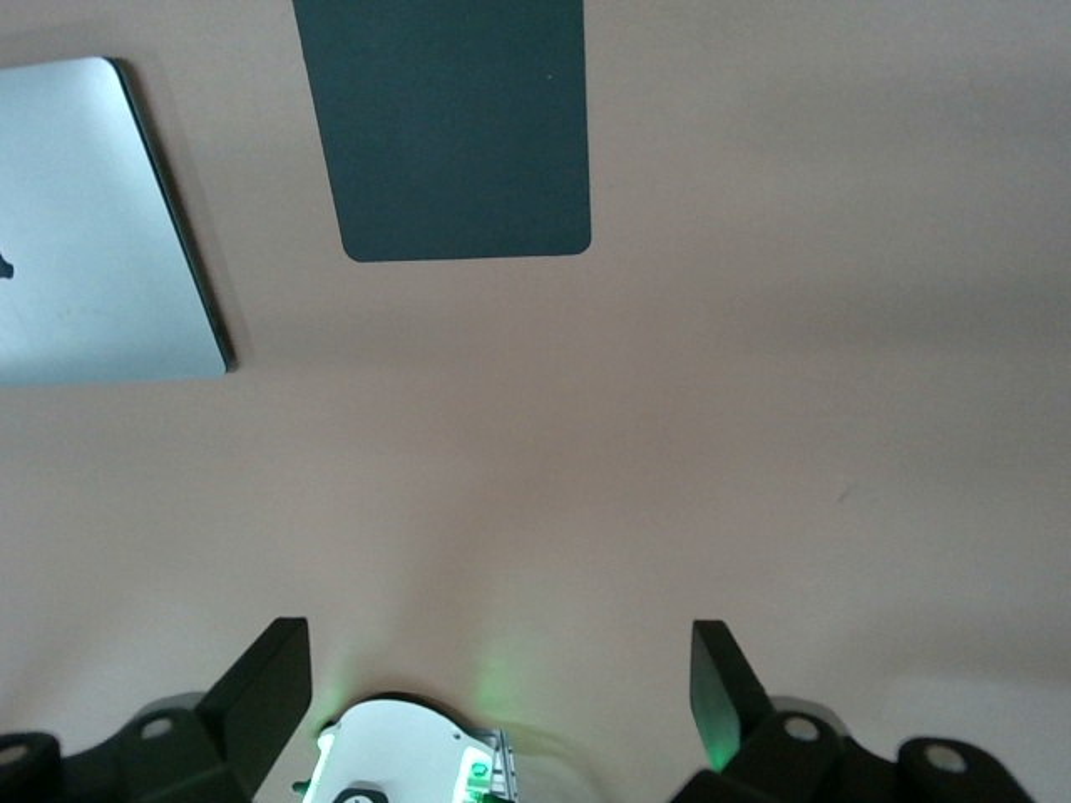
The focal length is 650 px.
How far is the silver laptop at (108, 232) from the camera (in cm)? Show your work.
Physical span ~ 22.8 cm
Opposite edges: (103, 60), (114, 381)
Span in the image = sqrt((114 - 103)**2 + (381 - 60)**2) = 321 px
Depth = focal length * physical span / span in the image = 650 * 22.8 / 321 = 46.2 cm
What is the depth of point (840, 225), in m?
0.382
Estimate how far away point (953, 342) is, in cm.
40.6
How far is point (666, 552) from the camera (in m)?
0.519
